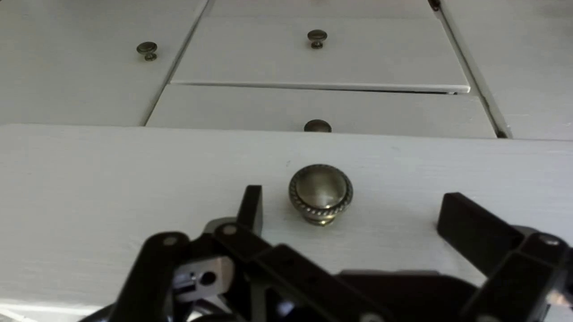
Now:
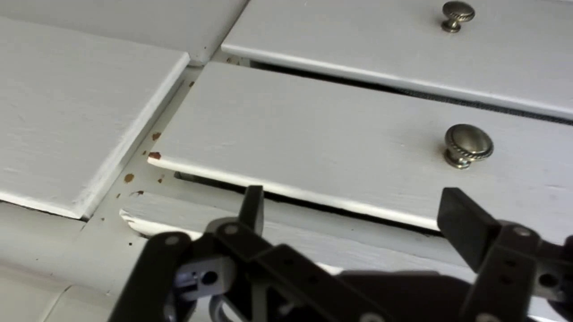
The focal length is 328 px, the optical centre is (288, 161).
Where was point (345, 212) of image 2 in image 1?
out of view
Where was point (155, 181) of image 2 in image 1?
out of view
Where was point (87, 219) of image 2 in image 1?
out of view
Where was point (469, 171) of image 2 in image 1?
hidden
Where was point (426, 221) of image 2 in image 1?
out of view
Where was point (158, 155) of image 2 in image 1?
out of view
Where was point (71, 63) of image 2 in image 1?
out of view
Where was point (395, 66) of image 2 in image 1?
hidden
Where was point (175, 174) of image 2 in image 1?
out of view
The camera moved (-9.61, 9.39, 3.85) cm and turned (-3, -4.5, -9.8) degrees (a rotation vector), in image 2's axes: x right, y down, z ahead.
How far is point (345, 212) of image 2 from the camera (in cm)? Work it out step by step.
Match in image 1: out of view, so can't triangulate
Depth by eye ≈ 21.7 cm
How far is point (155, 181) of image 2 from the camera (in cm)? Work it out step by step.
Match in image 1: out of view, so can't triangulate
Depth by eye ≈ 23.5 cm
